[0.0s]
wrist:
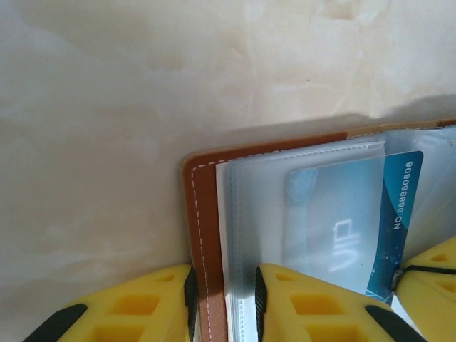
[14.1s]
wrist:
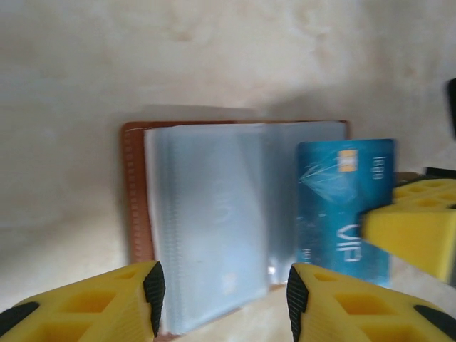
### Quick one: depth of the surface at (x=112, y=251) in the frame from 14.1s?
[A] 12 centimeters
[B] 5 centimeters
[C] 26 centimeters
[A] 12 centimeters

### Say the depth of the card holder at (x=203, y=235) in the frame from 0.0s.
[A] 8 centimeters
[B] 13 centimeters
[A] 8 centimeters

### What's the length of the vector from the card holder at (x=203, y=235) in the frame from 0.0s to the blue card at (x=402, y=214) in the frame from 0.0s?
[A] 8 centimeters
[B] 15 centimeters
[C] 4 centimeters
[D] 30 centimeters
[A] 8 centimeters

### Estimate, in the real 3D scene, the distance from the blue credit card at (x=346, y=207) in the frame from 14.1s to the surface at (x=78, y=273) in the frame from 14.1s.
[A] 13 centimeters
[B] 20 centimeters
[A] 13 centimeters

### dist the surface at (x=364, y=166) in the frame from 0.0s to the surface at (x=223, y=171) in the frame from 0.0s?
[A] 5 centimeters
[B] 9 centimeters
[A] 5 centimeters

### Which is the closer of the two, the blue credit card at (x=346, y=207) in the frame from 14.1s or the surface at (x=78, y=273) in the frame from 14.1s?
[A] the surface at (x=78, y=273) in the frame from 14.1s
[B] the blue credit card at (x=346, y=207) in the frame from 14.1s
[A] the surface at (x=78, y=273) in the frame from 14.1s

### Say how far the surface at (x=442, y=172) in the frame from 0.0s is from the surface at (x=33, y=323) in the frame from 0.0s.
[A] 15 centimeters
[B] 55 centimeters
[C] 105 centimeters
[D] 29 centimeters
[A] 15 centimeters

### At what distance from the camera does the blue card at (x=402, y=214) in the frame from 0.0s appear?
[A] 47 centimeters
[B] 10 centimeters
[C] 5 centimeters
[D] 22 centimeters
[B] 10 centimeters

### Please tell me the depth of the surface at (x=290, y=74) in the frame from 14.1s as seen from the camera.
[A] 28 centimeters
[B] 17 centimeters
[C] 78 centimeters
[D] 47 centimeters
[B] 17 centimeters

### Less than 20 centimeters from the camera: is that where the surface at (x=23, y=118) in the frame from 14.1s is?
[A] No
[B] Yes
[B] Yes

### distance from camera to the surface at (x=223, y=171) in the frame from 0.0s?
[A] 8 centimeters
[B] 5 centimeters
[A] 8 centimeters

